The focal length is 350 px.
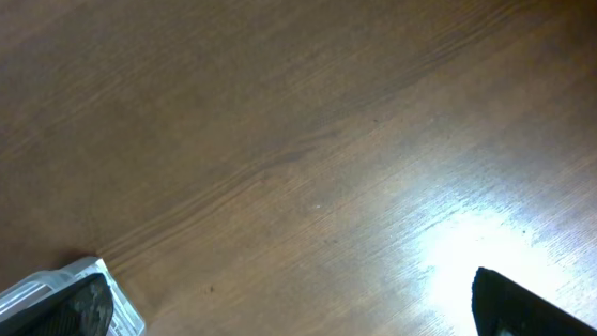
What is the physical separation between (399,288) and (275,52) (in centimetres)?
31.1

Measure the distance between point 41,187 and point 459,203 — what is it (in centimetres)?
48.2

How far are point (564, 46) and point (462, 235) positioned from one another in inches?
10.04

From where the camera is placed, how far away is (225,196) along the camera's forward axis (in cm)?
39.2

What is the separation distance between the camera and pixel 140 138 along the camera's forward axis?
37.9 cm

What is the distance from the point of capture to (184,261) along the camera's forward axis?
39.0 cm

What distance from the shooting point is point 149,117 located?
37.9cm

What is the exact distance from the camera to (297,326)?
1.339 feet

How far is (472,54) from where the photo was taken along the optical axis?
0.41m

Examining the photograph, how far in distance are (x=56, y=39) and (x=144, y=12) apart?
0.337 ft

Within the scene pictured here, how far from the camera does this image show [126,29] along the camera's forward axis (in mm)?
374

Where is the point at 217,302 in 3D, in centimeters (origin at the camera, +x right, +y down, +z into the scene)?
(-9.4, 15.5, 39.7)

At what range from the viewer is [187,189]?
38.7cm

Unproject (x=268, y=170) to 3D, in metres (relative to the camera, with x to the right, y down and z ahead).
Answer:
(-0.035, 0.003, 0.396)

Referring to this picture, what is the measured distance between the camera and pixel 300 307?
407 millimetres

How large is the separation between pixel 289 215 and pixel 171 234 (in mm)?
136

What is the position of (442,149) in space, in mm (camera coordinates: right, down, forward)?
(168, -22, 416)

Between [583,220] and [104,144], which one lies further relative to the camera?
[583,220]

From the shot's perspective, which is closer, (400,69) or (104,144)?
(104,144)

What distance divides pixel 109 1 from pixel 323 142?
0.29 metres

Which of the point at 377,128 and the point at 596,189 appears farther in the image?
the point at 596,189
